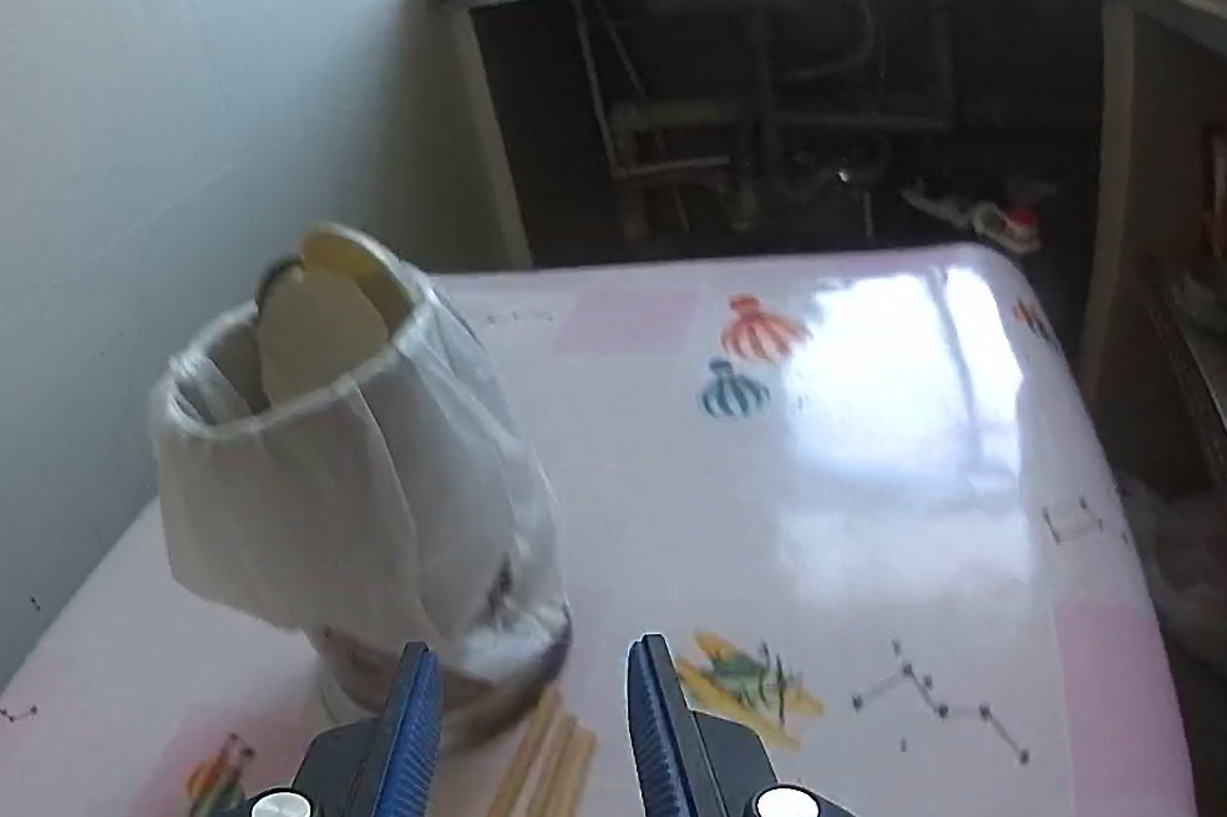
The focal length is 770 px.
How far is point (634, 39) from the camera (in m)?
1.44
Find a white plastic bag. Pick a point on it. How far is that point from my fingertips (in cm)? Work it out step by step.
Where the fingertips would meet: at (545, 692), depth ≈ 12.9 cm
White plastic bag: at (376, 512), depth ≈ 22.1 cm
Forward = object depth − fingertip depth = 22.1 − 12.9 = 9.2 cm
Right of the fingertips ≈ -4.9 cm
Down from the fingertips ≈ -2.7 cm
Total distance = √(forward² + right² + down²) = √(9.2² + (-4.9)² + (-2.7)²) = 10.8 cm
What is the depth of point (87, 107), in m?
0.60
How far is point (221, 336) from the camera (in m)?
0.27
